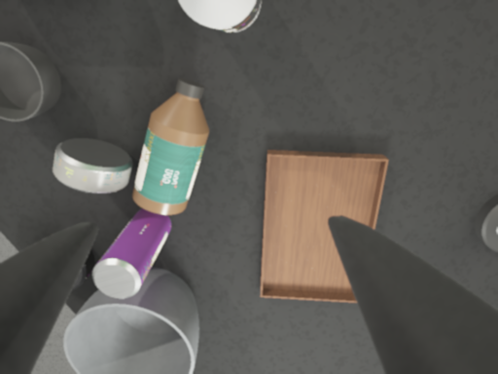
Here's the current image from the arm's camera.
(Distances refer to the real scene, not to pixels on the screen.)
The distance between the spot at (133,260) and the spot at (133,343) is 26.4 cm.
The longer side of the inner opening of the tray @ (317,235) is 21.9 cm.
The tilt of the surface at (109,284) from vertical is 90 deg.
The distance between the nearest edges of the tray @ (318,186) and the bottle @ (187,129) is 7.7 cm.
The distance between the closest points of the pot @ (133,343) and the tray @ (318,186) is 9.7 cm.
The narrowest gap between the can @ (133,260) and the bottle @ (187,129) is 3.0 cm.
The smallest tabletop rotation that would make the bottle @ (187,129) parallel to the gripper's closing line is 70 deg.
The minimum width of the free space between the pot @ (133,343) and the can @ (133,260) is 3.5 cm.
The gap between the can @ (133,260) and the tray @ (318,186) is 13.3 cm.
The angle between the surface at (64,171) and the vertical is 69 deg.
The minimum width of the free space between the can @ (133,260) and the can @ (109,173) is 4.7 cm.
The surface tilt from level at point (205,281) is 0 deg.
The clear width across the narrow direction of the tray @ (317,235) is 14.3 cm.
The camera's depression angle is 67 deg.
